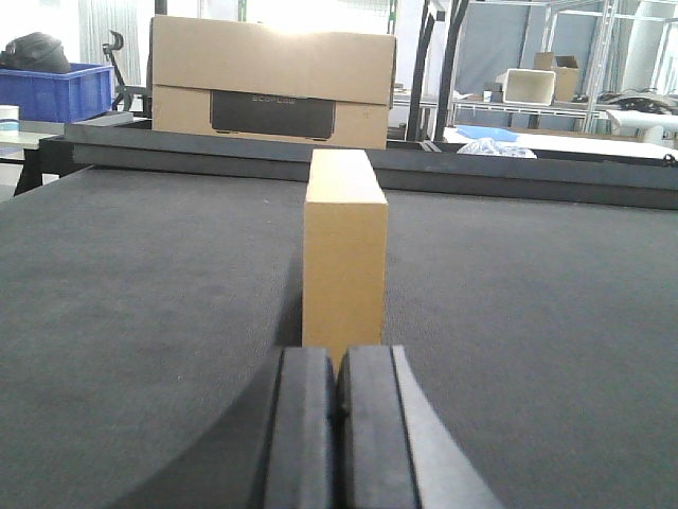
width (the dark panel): 0.07 meters.
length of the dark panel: 0.24 meters.
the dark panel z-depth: 1.02 meters.
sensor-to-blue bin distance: 1.61 meters.
